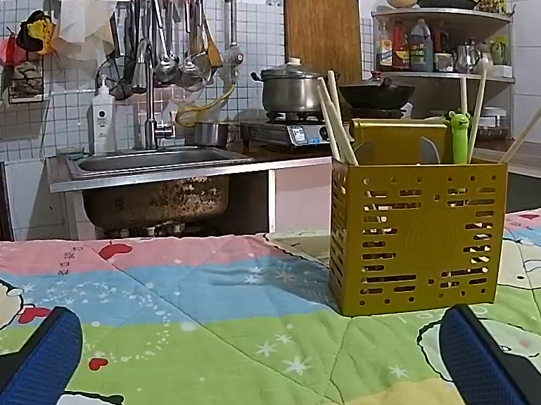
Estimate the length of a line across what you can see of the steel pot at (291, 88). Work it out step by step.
Real size ≈ 18.1 cm
Edges: (287, 61), (287, 113)
Apparent size = 113 − 61 = 52 px
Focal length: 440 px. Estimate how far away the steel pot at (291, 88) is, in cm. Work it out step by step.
Depth = focal length × real size ÷ apparent size = 440 × 18.1 ÷ 52 = 153.2 cm
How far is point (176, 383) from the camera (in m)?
0.26
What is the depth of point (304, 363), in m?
0.28
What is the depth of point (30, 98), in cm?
124.3
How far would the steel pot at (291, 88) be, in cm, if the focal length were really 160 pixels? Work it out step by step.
Depth = focal length × real size ÷ apparent size = 160 × 18.1 ÷ 52 = 55.7 cm
